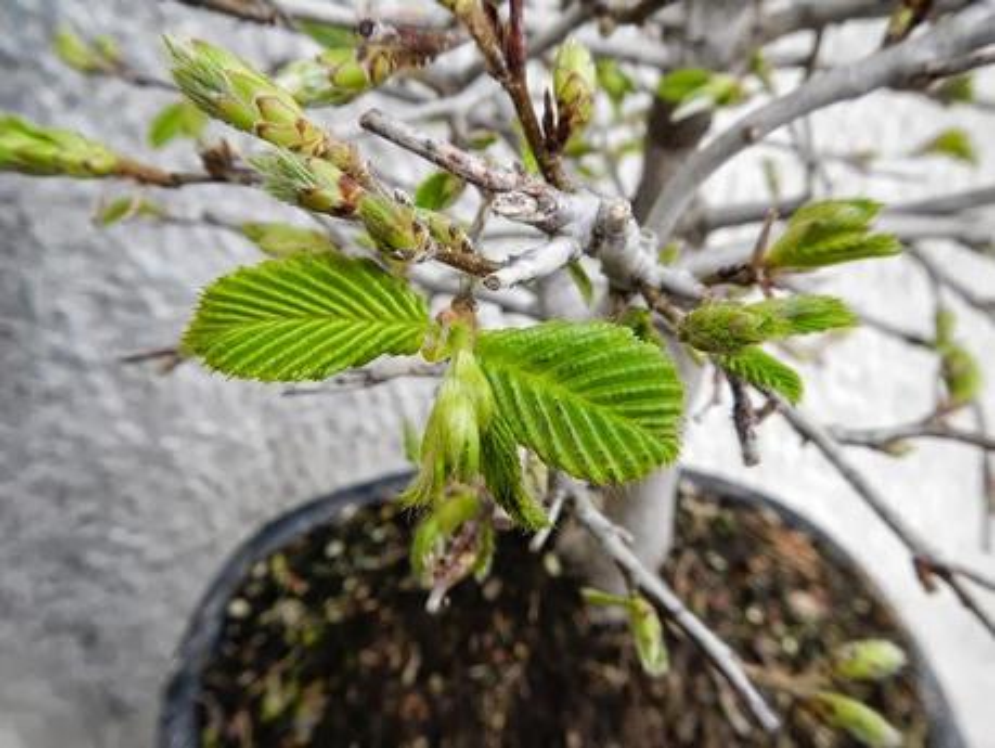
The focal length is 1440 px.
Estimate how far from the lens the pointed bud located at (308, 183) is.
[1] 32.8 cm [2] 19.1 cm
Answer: 2
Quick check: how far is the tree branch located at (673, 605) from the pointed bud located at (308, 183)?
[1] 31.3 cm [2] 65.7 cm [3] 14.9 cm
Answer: 3
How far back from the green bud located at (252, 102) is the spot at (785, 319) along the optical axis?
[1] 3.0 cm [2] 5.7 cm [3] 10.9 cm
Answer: 1
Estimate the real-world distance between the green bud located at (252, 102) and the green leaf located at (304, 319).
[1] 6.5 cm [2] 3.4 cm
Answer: 2
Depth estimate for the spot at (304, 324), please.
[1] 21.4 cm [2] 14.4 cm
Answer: 1
